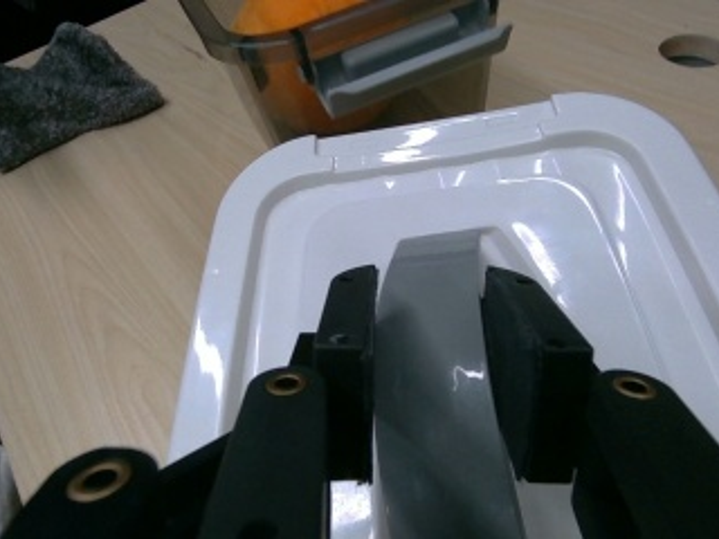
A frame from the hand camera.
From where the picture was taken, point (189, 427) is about one hundred twenty millimetres away.
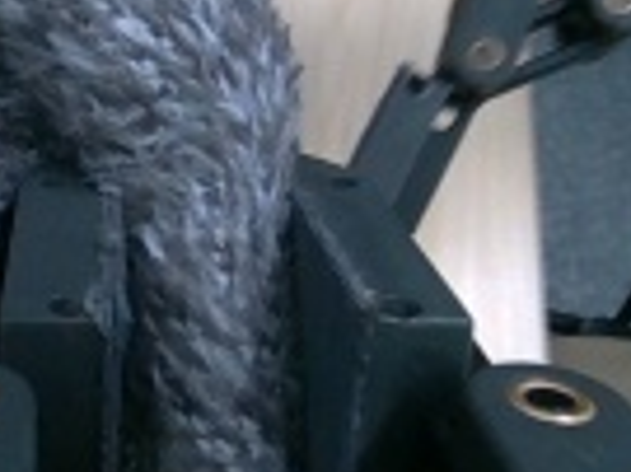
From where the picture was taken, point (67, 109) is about eighty-six millimetres away.
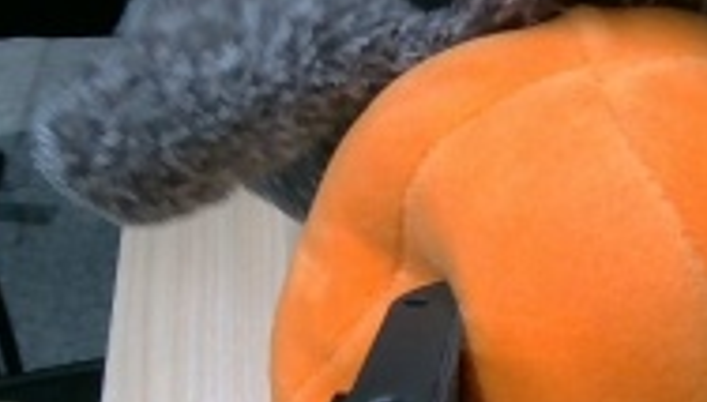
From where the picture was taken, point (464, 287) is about eighty-eight millimetres away.
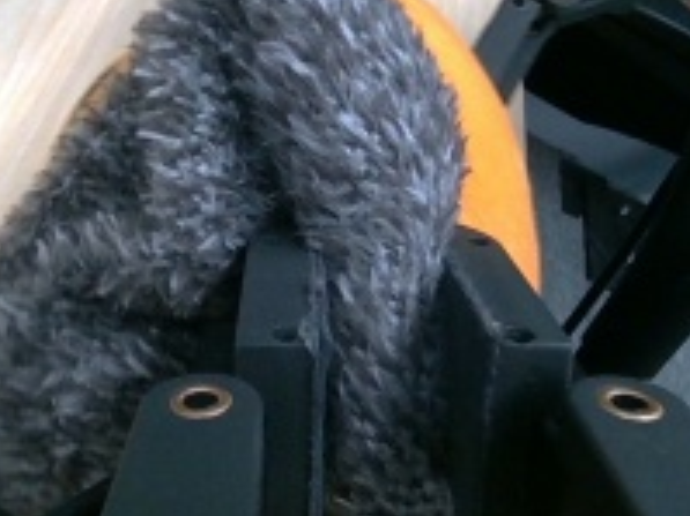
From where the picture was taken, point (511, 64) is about one hundred eighty-two millimetres away.
